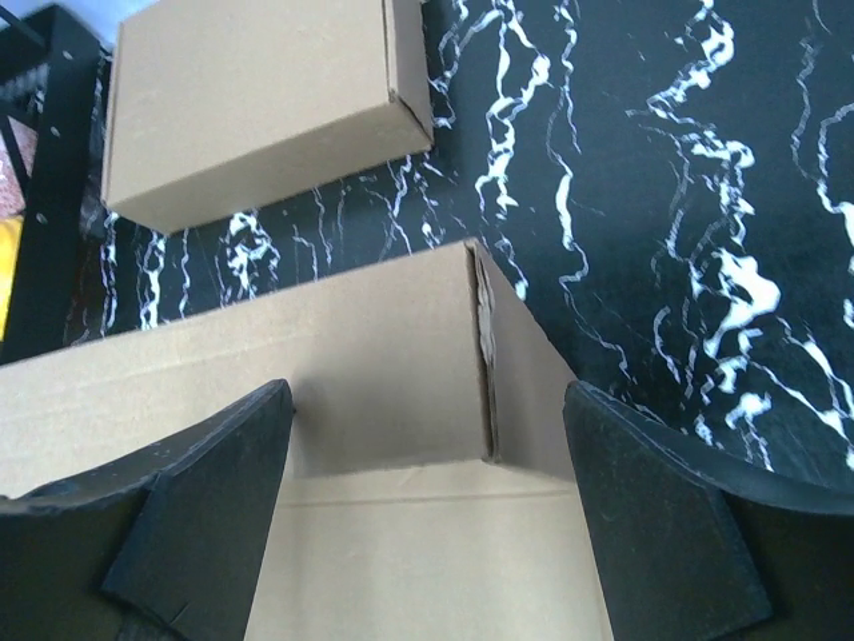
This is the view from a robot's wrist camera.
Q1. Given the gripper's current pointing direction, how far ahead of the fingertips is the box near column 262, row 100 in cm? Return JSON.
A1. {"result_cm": 27.2}

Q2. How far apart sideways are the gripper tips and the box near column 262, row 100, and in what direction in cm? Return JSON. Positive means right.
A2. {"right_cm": -11.6}

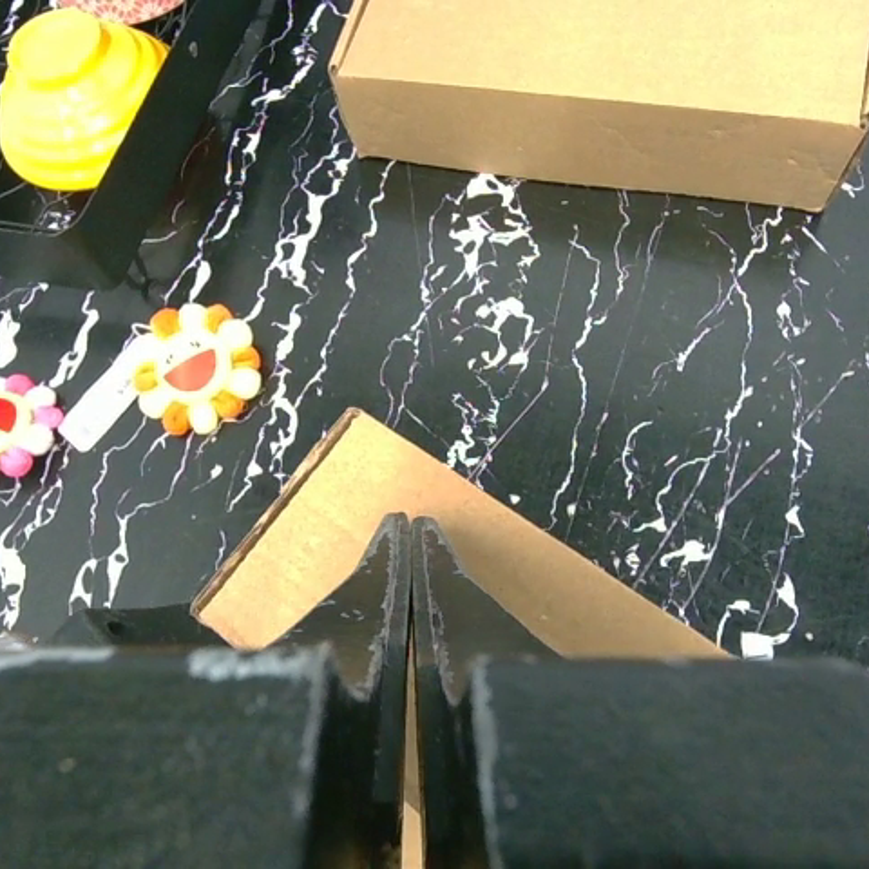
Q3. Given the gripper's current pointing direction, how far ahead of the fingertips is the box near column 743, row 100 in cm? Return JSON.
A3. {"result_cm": 24.3}

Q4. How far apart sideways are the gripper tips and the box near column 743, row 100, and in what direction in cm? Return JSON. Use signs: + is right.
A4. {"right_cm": 15.1}

